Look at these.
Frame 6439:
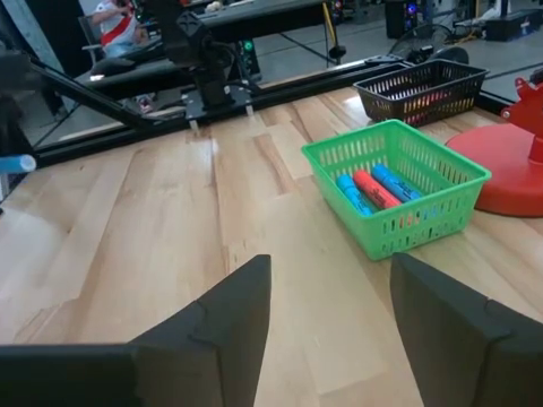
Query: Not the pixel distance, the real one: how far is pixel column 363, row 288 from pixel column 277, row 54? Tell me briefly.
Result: About 5.004 m apart.
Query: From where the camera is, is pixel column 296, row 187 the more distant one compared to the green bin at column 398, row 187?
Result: Yes.
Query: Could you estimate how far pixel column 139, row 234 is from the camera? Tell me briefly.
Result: 0.426 m from the camera.
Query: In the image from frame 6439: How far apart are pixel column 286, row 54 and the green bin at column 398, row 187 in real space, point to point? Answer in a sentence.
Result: My estimate is 4.817 m.
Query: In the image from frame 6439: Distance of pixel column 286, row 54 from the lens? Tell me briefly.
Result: Maybe 4.766 m.
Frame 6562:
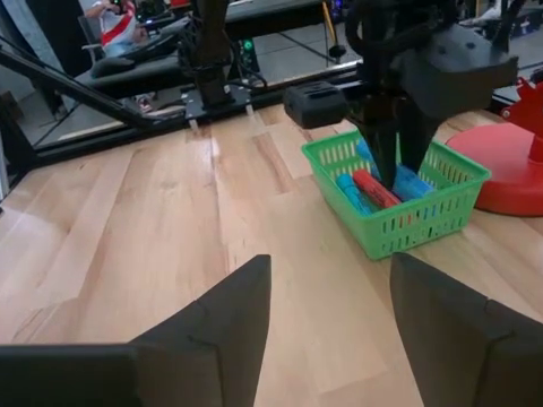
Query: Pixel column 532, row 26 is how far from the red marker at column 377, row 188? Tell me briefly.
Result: Close to 5.265 m.
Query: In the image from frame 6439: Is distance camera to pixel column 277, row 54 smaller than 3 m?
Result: No.
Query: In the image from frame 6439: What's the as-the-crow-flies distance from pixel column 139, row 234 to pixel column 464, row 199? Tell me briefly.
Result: ~0.338 m
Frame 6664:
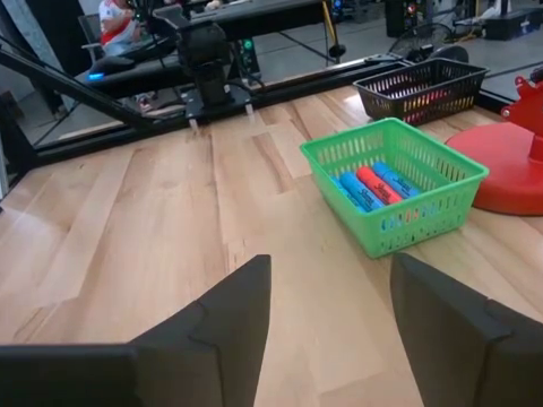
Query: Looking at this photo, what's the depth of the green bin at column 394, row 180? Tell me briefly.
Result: Looks like 0.360 m.
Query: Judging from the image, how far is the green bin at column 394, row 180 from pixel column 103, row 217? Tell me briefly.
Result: Looks like 0.358 m.
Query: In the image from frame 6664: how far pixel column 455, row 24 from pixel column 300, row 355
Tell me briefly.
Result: Roughly 5.592 m.
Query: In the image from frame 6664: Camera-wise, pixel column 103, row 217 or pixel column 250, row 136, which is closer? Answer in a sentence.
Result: Pixel column 103, row 217 is closer to the camera.
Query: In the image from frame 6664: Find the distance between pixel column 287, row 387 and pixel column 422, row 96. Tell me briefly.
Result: Around 0.402 m.
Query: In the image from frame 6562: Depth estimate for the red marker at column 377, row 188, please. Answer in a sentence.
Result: It's roughly 0.354 m from the lens.
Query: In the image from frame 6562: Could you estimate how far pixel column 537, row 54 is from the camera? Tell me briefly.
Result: Around 3.349 m.
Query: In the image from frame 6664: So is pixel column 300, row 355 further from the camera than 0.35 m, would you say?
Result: No.
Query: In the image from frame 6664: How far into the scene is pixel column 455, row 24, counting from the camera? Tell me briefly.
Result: Looks like 4.640 m.
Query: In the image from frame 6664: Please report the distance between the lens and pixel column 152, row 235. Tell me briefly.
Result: 0.414 m or so.
